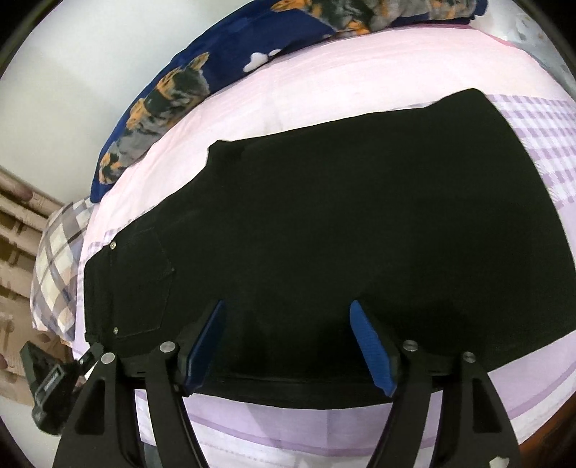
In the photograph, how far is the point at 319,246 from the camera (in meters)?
0.14

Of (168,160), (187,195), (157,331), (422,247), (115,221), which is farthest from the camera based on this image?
(115,221)

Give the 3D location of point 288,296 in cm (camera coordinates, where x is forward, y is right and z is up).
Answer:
(13.6, 0.1, -3.2)

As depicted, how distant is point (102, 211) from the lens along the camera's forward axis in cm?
42.0

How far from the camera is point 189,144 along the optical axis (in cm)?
29.9

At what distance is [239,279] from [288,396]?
0.09 metres

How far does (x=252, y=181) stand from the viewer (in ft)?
0.57

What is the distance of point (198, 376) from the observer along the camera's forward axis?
0.07 metres

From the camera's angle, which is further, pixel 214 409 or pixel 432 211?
pixel 214 409

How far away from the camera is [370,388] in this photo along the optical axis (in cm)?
9.5

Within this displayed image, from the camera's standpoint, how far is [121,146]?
37.0 centimetres

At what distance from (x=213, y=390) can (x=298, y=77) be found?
35.9cm

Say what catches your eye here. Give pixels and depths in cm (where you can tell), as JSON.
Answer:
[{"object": "plaid pillow", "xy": [58, 259]}, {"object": "lilac bed sheet", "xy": [360, 72], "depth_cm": 19.8}]

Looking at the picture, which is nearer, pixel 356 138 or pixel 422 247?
pixel 422 247

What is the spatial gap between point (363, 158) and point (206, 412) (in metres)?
0.23

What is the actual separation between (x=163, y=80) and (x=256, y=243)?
0.40 m

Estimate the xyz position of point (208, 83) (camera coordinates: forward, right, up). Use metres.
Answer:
(0.305, -0.139, 0.288)

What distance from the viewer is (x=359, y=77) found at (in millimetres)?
195
